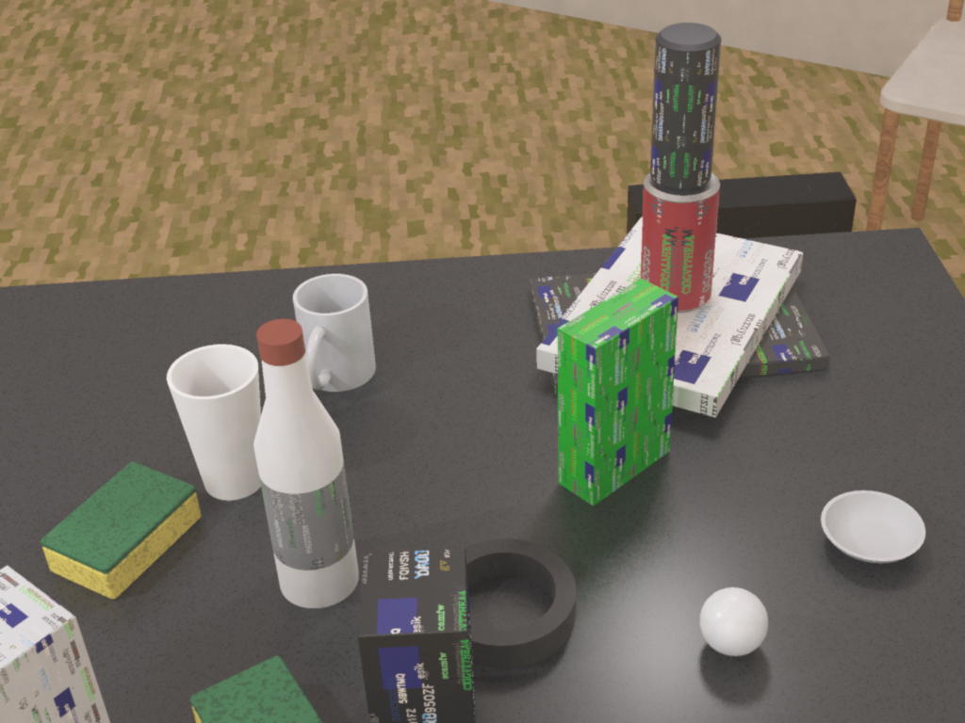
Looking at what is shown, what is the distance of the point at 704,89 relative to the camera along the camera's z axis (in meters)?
1.081

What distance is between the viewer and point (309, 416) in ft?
2.936

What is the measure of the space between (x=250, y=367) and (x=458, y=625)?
0.345m

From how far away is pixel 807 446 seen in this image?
1106 millimetres

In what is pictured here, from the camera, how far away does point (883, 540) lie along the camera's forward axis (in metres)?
1.010

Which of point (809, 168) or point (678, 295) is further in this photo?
point (809, 168)

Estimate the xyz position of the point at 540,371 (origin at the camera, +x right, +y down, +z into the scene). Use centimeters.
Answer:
(5.3, 0.9, 120.4)

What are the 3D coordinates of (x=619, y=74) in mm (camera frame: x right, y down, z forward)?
(370, -775, 3574)

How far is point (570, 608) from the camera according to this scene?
0.940m

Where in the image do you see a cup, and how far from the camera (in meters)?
(220, 416), 1.019 meters

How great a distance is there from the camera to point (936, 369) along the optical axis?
1.183 meters

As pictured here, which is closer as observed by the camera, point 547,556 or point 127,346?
point 547,556

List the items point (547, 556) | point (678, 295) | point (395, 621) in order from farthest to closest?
point (678, 295), point (547, 556), point (395, 621)

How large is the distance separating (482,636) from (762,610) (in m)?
0.195

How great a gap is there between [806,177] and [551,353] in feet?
5.428

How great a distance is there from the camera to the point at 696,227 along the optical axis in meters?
1.149

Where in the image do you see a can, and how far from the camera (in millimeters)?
[684, 105], 1086 millimeters

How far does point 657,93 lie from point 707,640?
17.82 inches

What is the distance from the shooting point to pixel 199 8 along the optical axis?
4.073 metres
